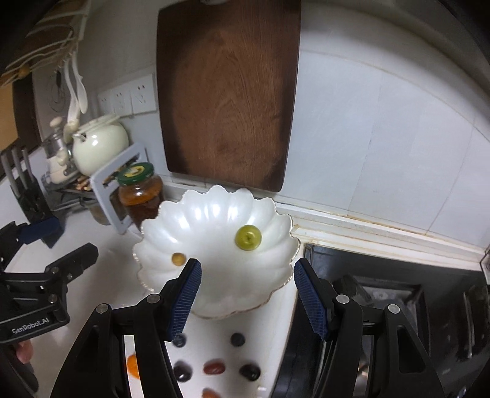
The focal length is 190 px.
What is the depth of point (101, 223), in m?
0.401
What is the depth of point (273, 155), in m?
0.314
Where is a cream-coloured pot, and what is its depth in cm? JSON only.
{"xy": [101, 138], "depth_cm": 29.9}
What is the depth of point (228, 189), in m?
0.426
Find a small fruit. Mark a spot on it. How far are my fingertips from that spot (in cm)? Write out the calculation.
Where the fingertips would meet: at (249, 262), depth ~ 12.9 cm
Small fruit: at (247, 238), depth ~ 33.4 cm
Ahead = object depth - fingertip depth = 33.4 - 12.9 = 20.5 cm
Right of the fingertips ~ -0.2 cm
Down from the fingertips ~ 1.3 cm
Total distance = sqrt(ahead**2 + right**2 + down**2) = sqrt(20.5**2 + (-0.2)**2 + 1.3**2) = 20.5 cm
